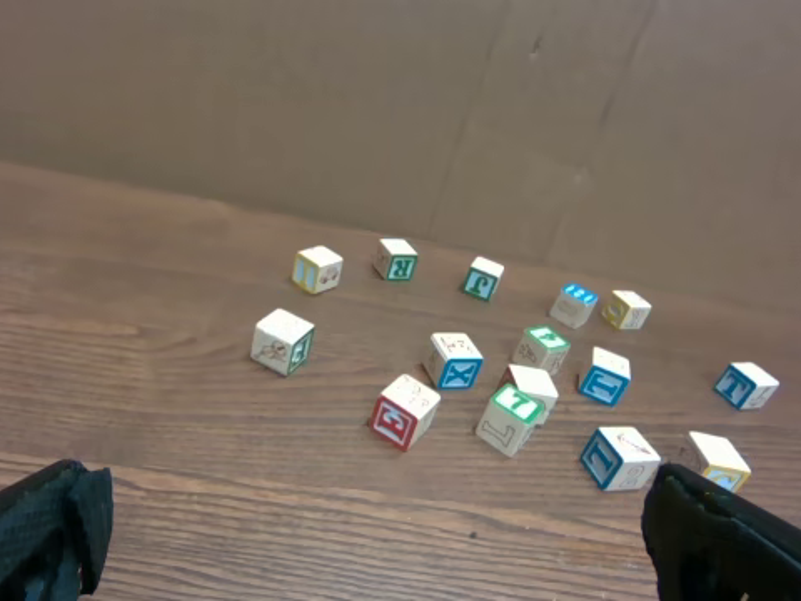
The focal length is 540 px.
- How far should you strafe to line up with the pale wooden cube at pixel (317, 261), in centimetres? Tell me briefly.
- 3.5 cm to the left.
- How close are the fingertips to the block at pixel (618, 458), distance-wise, in centimetres? Tell me briefly.
- The block at pixel (618, 458) is 30.0 cm away.
- how much to nudge the hand left or right for the green-lettered cube at pixel (396, 257)
Use centimetres. Tell me briefly.
- 3.5 cm to the right, approximately.
- Report the distance the pale wooden cube at pixel (317, 261) lies ahead of the fingertips along the gripper's heading. Use centimetres. Tell me briefly.
- Looks like 35.8 cm.
